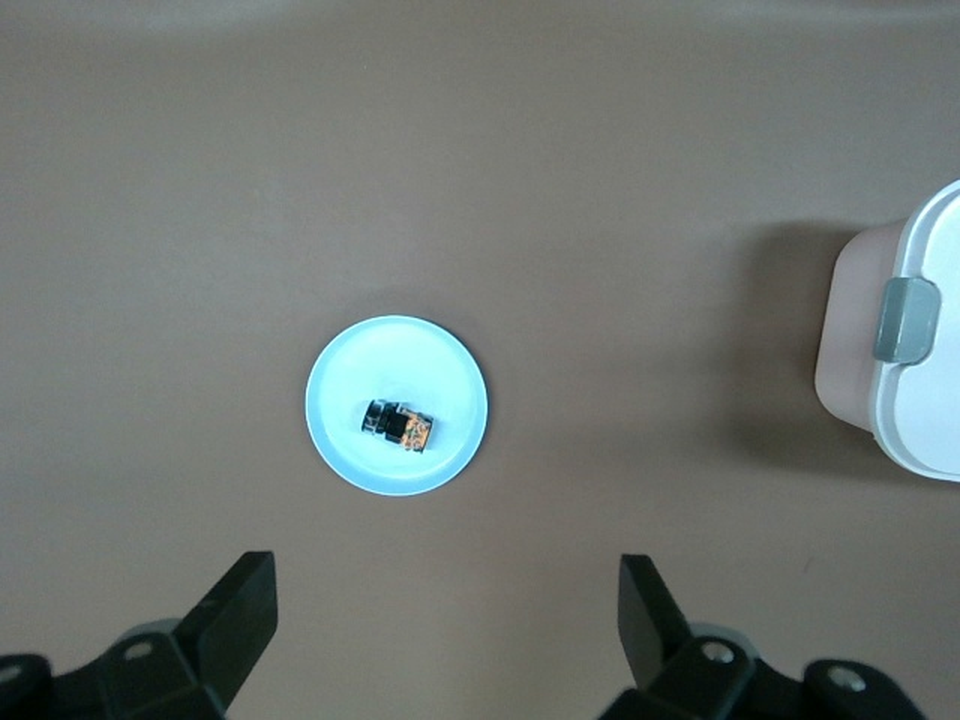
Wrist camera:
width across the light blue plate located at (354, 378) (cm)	18.7
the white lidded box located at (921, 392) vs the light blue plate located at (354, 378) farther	light blue plate
